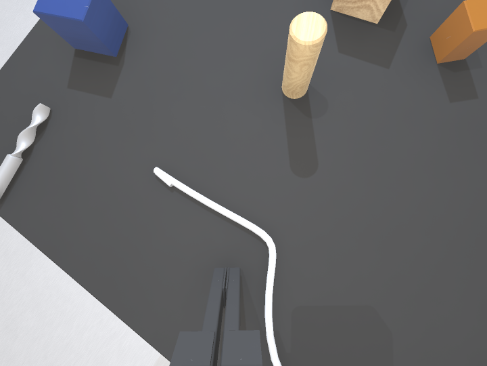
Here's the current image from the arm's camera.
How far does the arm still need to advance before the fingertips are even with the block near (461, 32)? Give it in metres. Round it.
0.03
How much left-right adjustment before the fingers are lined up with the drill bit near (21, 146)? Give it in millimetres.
198 to the left
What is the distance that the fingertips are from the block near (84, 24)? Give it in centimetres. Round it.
24
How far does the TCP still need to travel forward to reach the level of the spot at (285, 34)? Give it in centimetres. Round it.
8
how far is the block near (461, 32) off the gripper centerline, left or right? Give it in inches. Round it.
7 to the right
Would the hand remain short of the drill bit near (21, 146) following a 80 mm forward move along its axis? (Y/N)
N
